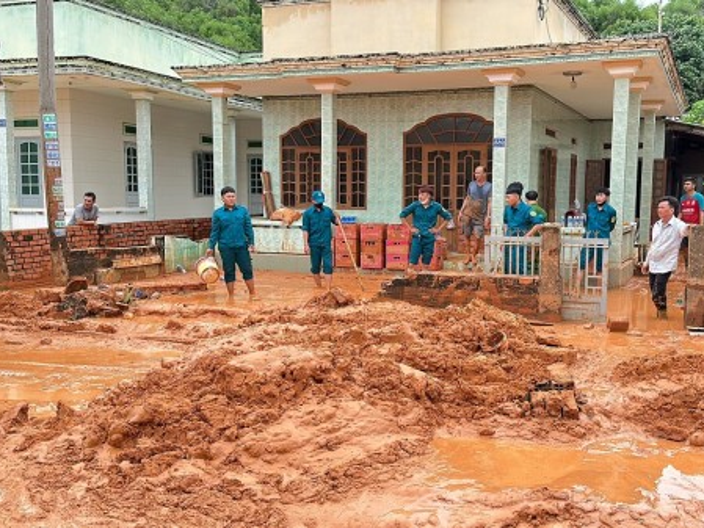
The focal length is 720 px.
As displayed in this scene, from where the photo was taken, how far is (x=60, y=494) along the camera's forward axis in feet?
13.1

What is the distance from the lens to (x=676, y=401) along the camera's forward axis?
4998 mm

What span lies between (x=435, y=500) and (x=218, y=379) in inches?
78.2

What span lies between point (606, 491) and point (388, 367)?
1.95m

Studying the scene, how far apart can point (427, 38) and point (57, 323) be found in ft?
27.9

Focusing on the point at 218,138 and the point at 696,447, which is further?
the point at 218,138

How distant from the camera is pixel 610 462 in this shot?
4.23m

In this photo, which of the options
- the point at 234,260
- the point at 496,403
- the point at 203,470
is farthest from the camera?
the point at 234,260

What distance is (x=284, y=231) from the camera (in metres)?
14.1

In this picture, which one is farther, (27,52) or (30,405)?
(27,52)

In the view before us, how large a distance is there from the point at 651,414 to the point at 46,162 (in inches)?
357

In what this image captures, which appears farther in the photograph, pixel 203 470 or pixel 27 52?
pixel 27 52

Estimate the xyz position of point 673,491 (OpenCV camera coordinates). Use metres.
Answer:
(1.72, 1.22, 3.80)

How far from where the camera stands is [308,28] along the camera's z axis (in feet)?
48.9

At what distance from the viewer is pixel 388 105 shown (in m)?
14.5

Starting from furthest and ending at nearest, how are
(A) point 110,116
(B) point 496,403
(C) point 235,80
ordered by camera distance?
(A) point 110,116 > (C) point 235,80 > (B) point 496,403

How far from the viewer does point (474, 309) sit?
734cm

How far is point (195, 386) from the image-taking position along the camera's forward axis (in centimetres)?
514

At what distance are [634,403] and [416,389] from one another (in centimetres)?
160

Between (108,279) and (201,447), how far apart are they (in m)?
8.36

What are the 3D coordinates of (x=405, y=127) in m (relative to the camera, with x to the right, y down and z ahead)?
(1.06, -2.71, 14.34)

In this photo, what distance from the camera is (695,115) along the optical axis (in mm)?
27777

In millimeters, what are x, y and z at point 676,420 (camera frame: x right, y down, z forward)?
(2200, 1063, 4817)
